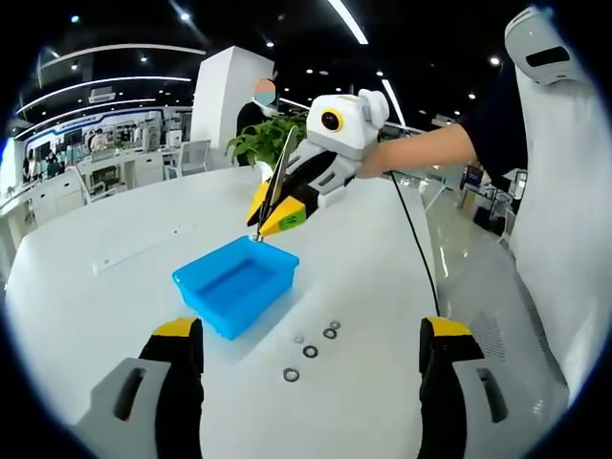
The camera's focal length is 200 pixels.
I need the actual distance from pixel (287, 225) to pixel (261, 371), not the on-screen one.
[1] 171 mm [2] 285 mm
1
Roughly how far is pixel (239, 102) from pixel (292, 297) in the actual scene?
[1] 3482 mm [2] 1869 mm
1
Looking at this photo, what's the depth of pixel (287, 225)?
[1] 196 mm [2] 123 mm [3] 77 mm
1
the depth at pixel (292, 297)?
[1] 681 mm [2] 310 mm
2
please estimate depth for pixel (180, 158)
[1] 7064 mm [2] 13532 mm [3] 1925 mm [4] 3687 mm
3
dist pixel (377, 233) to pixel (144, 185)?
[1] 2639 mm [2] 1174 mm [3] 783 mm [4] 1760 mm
1
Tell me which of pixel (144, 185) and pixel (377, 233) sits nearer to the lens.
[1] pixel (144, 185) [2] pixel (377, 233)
2
